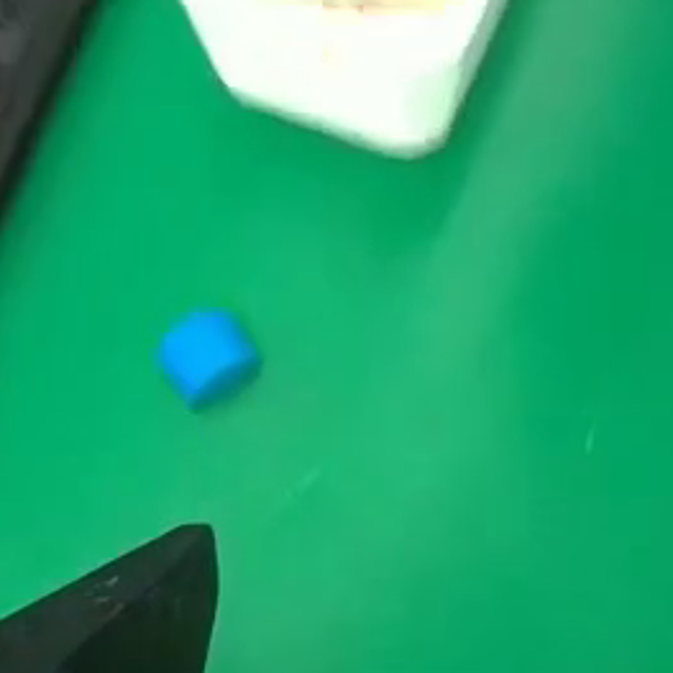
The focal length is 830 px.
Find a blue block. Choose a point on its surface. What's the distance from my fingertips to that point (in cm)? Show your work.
Where the fingertips would meet: at (488, 578), depth ≈ 11.0 cm
Blue block: at (208, 351), depth ≈ 34.9 cm
Ahead = object depth - fingertip depth = 34.9 - 11.0 = 23.9 cm
Right of the fingertips ≈ -9.5 cm
Down from the fingertips ≈ -5.3 cm
Straight-line distance = √(ahead² + right² + down²) = √(23.9² + (-9.5)² + (-5.3)²) = 26.3 cm
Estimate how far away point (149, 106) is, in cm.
39.9
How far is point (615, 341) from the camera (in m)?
0.370
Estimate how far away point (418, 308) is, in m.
0.375
